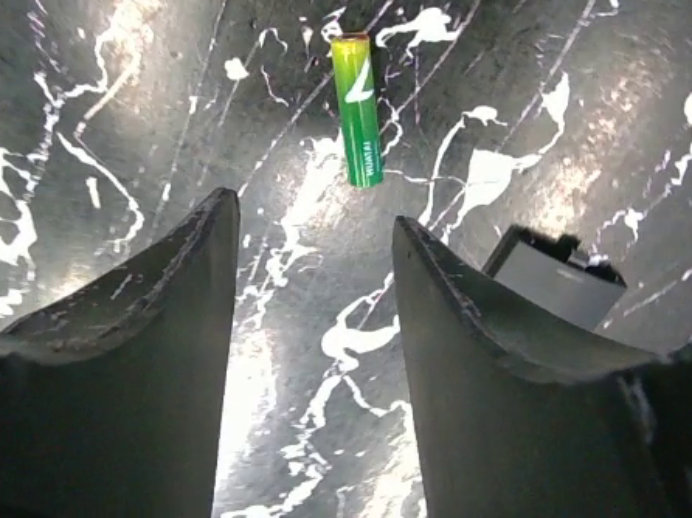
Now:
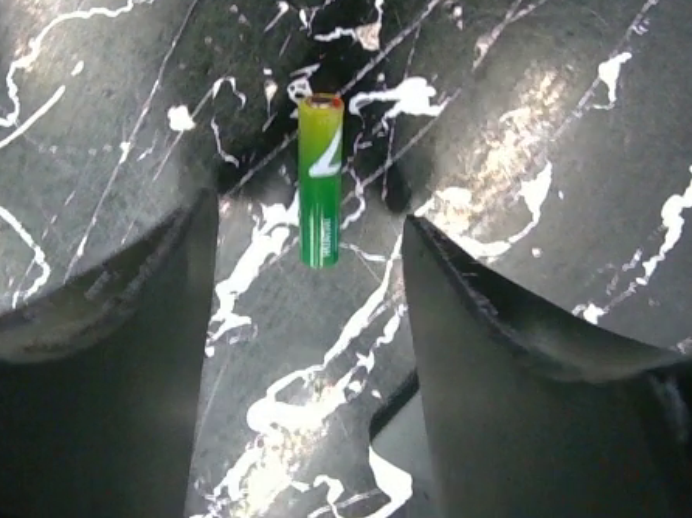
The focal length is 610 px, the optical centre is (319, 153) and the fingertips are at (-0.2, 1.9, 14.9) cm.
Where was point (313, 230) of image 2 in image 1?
[356, 154]
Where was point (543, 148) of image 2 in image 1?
[557, 59]
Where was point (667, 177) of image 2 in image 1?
[683, 75]
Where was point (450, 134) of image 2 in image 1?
[469, 56]
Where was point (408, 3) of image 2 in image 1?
out of view
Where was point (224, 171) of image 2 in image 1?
[276, 111]
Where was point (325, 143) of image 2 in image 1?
[355, 71]
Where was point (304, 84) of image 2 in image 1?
[335, 26]
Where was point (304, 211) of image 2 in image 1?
[347, 138]
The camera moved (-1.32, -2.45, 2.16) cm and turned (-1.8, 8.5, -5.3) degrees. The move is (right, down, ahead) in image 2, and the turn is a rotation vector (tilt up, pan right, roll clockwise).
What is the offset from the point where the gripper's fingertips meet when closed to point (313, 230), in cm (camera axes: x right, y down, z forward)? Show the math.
Match in image 1: (356, 154)
Lens distortion: small
Corrected for the turn = (356, 154) rotated by (1.8, -8.5, 5.3) degrees = (266, 134)
Disparity in y = 134 − 230 = -96 px
Pixels from centre = 134 − 153 = -19 px
Depth = (focal length × move down − pixels from centre × move ahead) / disparity = (610 × (-2.45) − (-19) × 2.16) / (-96) = (-1494.5 − (-41.04)) / (-96) = -1453.46 / (-96) = 15.1 cm
Right of the camera = (x − centre x) × depth / focal length = (313 − 319) × 15.1 / 610 = -0.1 cm
Down from the camera = (y − centre y) × depth / focal length = (230 − 153) × 15.1 / 610 = 1.9 cm
From the fingertips = (right, down, depth) − fingertips = (-0.1, 1.9, 15.1) − (-0.2, 1.9, 14.9) = (0.1, 0.0, 0.2) cm
Between the fingers? yes
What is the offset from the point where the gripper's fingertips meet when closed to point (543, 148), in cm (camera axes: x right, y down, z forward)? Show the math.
Match in image 1: (557, 59)
Lens distortion: small
Corrected for the turn = (557, 59) rotated by (1.8, -8.5, 5.3) degrees = (467, 61)
Disparity in y = 61 − 148 = -87 px
Pixels from centre = 61 − 153 = -92 px
Depth = (focal length × move down − pixels from centre × move ahead) / disparity = (610 × (-2.45) − (-92) × 2.16) / (-87) = (-1494.5 − (-198.72)) / (-87) = -1295.78 / (-87) = 14.9 cm
Right of the camera = (x − centre x) × depth / focal length = (543 − 319) × 14.9 / 610 = 5.5 cm
Down from the camera = (y − centre y) × depth / focal length = (148 − 153) × 14.9 / 610 = -0.1 cm
From the fingertips = (right, down, depth) − fingertips = (5.5, -0.1, 14.9) − (-0.2, 1.9, 14.9) = (5.7, -2.0, 0.0) cm
Between the fingers? no
